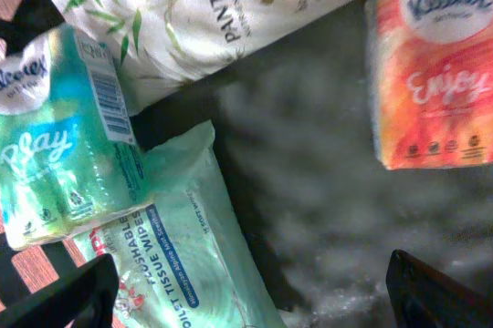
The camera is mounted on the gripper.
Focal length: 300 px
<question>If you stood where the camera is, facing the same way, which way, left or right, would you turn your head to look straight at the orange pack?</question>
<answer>Right.</answer>
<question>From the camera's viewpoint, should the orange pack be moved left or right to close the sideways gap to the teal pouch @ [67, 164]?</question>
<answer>Left.</answer>
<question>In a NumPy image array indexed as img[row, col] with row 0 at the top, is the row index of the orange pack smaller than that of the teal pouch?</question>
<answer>Yes.</answer>
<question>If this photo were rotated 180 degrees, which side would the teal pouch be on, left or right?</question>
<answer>Right.</answer>
